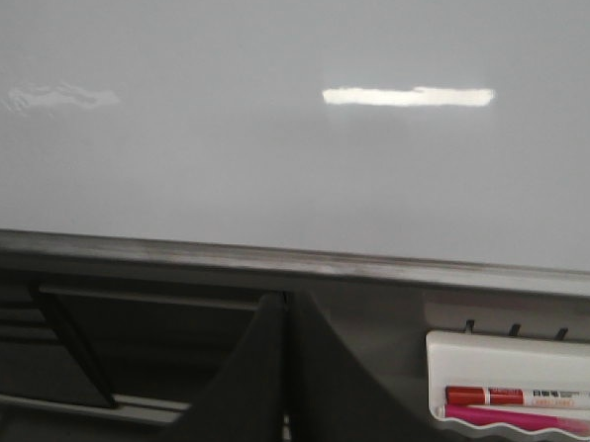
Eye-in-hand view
Straight-line range from the fingertips to the marker near (x=458, y=396): 0.379 meters.
